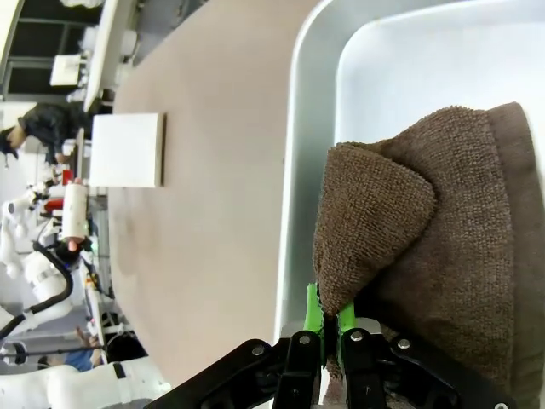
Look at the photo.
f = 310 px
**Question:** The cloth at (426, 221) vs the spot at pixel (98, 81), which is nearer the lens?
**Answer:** cloth at (426, 221)

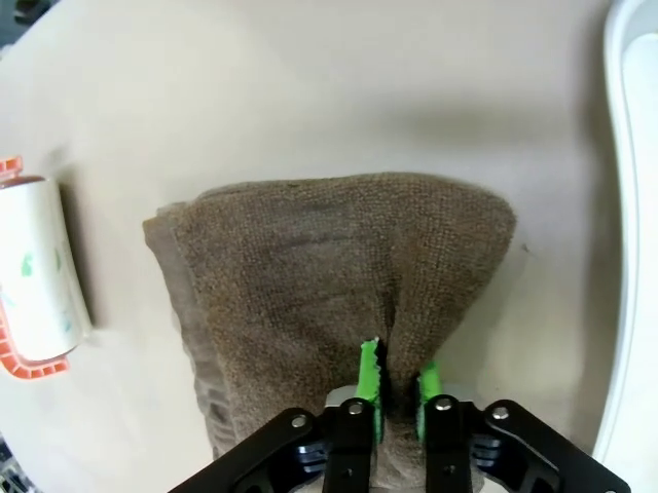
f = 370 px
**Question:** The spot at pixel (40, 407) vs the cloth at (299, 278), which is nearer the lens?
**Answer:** cloth at (299, 278)

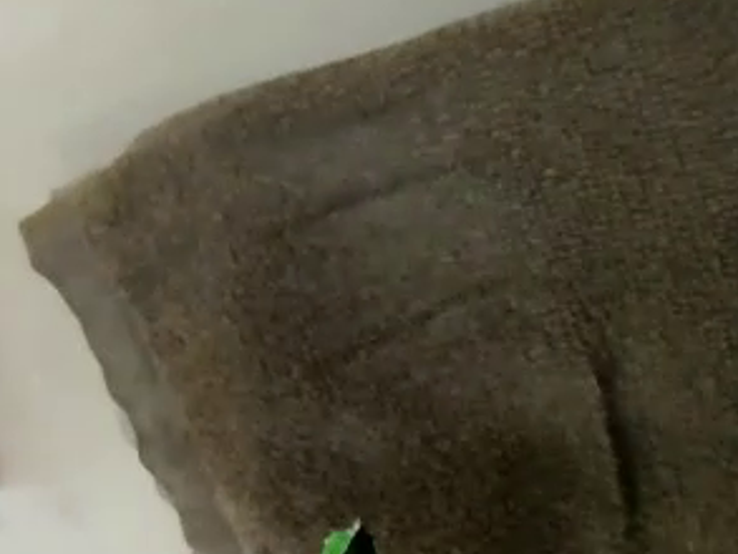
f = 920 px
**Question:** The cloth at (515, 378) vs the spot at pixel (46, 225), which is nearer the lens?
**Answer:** cloth at (515, 378)

